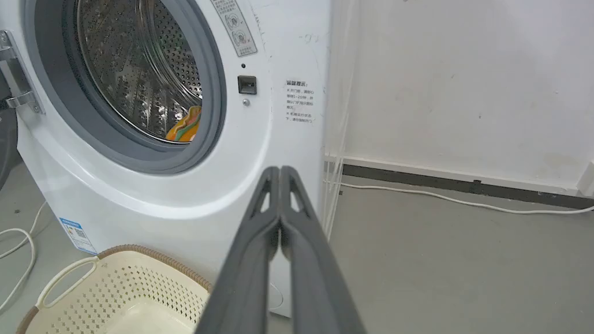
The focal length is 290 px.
Distance of the spot at pixel [492, 202] from the lens in centimeters? Roughly is fine. 85 cm
Could you estimate how far the spot at pixel [8, 67] is from the camera in centimeters? Roughly is fine. 43 cm
Which has the larger depth value, the spot at pixel [189, 207] or the spot at pixel [539, 28]? The spot at pixel [539, 28]
closest to cam between the spot at pixel [579, 194] and the spot at pixel [169, 162]? The spot at pixel [169, 162]
What's the z-distance of the spot at pixel [67, 16] from the camera in centimeters? Roughly is fine. 45 cm
